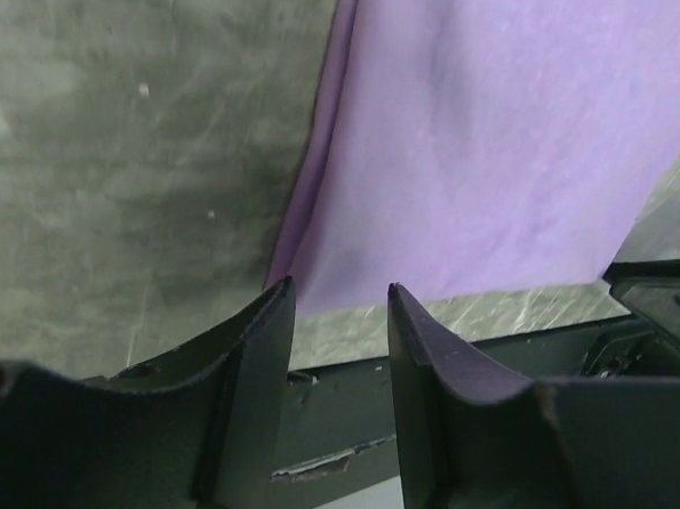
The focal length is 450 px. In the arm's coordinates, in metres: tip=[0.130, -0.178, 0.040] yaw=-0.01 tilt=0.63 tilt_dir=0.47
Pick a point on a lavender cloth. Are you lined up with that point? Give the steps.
Lavender cloth: pixel (509, 104)
Where the gripper would land if lowered vertically: (303, 249)
Error right in the image ≈ 0.094 m
Error up in the image ≈ 0.041 m
Image right, in the arm's axes = (cos(yaw), sin(yaw)) = (cos(-0.01), sin(-0.01)) = (1.000, -0.010)
Image up, in the arm's axes = (-sin(yaw), cos(yaw)) = (0.010, 1.000)
Move = error right × image right + error up × image up = 0.094 × (1.000, -0.010) + 0.041 × (0.010, 1.000) = (0.094, 0.040) m
Target = tip + move = (0.130, -0.178) + (0.094, 0.040) = (0.224, -0.138) m
Length of the move = √(0.094² + 0.040²) = 0.102 m
Lined up (within 0.02 m)? 0.102 ≥ 0.02, so no
